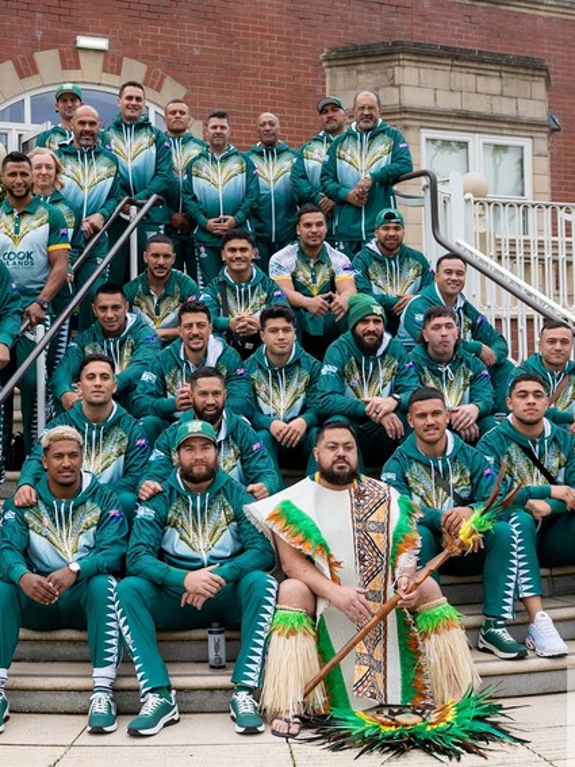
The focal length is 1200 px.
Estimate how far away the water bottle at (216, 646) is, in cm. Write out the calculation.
Edge pixels: (215, 622), (217, 669)
Physical size: about 24.1 cm
Size in pixels = sqrt((217 - 215)^2 + (669 - 622)^2) = 47 px
Distance = focal length * physical size / size in pixels = 1200 * 24.1 / 47 = 615.3 cm
